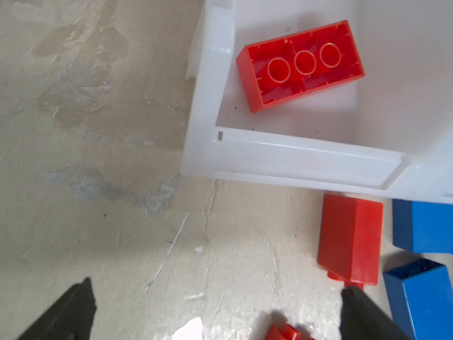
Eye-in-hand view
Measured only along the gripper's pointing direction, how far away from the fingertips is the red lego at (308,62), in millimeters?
108 millimeters
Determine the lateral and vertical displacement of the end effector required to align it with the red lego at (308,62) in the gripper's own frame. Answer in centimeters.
Right: 5.2 centimeters, up: 4.1 centimeters
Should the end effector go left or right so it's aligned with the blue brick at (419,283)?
Right
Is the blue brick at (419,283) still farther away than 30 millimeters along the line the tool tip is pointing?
Yes
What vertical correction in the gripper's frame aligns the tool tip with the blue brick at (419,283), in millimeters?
Down: 66 millimeters
